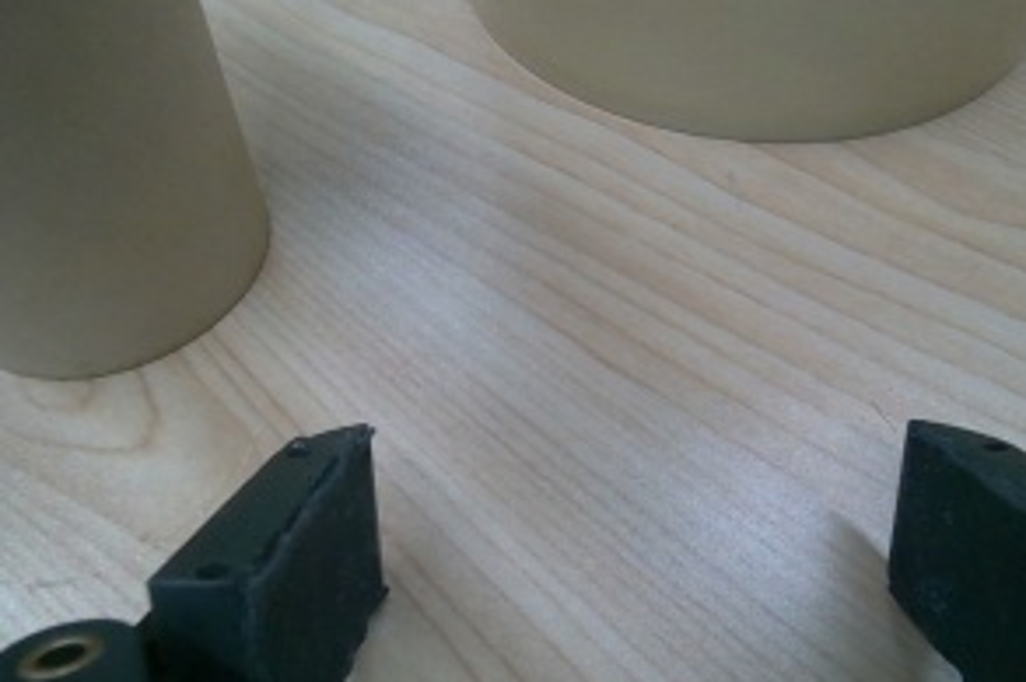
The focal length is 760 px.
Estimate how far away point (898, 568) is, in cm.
9.8
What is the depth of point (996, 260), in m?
0.132
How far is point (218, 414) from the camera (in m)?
0.117
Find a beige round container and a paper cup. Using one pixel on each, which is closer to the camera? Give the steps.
Beige round container: pixel (761, 57), depth: about 13.1 cm
Paper cup: pixel (43, 169), depth: about 8.9 cm
Compare the depths: 8.9 < 13.1
Answer: paper cup
